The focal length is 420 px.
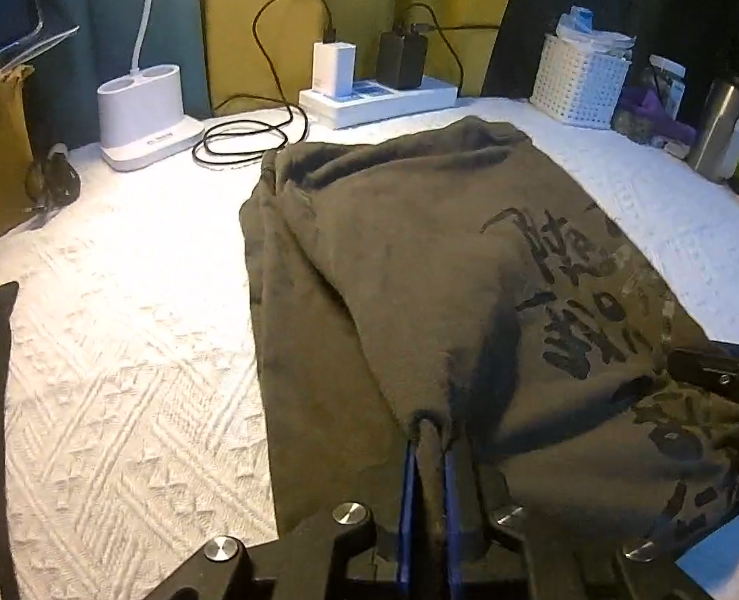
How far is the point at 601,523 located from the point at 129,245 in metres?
0.30

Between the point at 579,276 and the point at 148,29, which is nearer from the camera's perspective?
the point at 579,276

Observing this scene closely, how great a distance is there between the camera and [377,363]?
16.6cm

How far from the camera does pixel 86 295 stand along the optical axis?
0.21m

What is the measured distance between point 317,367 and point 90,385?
4.73 inches

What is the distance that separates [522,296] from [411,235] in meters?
0.07

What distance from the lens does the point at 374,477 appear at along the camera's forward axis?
0.299 feet

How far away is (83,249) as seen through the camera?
242 millimetres

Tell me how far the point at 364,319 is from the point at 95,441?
141mm

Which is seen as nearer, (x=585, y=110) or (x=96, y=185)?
(x=96, y=185)

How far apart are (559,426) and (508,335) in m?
0.05

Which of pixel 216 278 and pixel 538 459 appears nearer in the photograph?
pixel 538 459

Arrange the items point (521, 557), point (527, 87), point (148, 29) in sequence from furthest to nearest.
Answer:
point (527, 87), point (148, 29), point (521, 557)

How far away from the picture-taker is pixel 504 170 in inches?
12.45

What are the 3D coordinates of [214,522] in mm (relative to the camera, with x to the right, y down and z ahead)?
(-63, 83, 136)

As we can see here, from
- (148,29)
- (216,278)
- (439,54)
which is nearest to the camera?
(216,278)

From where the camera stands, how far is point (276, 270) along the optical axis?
0.22 m

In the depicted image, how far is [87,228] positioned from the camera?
0.850ft

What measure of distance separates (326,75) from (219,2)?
0.14m

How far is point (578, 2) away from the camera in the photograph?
0.40m

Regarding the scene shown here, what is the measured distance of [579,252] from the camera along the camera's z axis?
0.25 meters

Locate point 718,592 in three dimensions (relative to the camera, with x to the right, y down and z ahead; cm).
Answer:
(15.7, 13.6, 10.2)

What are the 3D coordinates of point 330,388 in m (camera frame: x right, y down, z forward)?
(-0.017, 0.037, 0.174)
